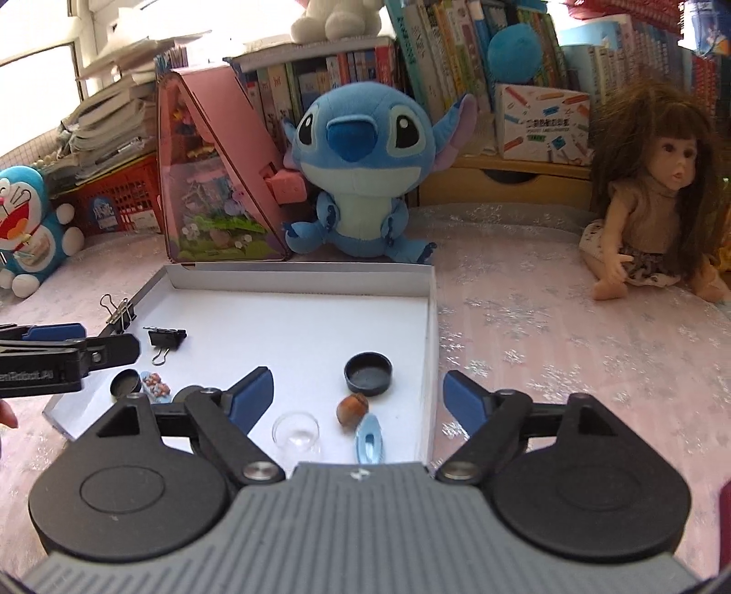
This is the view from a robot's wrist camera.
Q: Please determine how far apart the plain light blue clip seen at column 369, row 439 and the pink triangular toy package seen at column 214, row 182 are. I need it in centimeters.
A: 32.5 cm
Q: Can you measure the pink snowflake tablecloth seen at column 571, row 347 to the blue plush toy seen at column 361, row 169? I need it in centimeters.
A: 24.5 cm
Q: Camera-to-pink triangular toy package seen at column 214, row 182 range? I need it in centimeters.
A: 35.9 cm
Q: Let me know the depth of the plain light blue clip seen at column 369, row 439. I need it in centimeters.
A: 19.6 cm
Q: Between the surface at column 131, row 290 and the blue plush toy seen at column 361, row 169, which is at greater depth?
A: The surface at column 131, row 290
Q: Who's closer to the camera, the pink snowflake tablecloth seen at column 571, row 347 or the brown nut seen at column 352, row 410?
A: The brown nut
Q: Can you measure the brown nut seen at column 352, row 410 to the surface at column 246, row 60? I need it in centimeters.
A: 44.5 cm
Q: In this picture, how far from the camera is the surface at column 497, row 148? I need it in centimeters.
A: 38.2 cm
